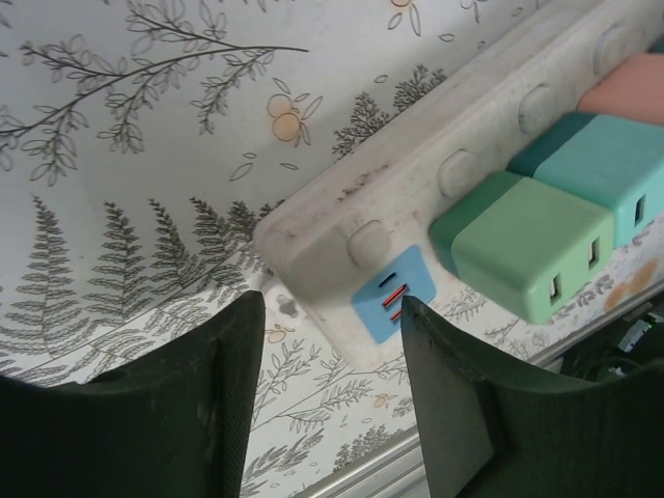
Operator: Depth check: which is nearer the camera, point (116, 313) or point (34, 62)?
Robot: point (34, 62)
Operator: Tell me whether point (159, 110) is closer to the camera than point (287, 467).
Robot: yes
Operator: How far from the camera would you say point (403, 471) is, in mm?
Robot: 306
Operator: distance from camera to point (305, 49), in mm?
Robot: 133
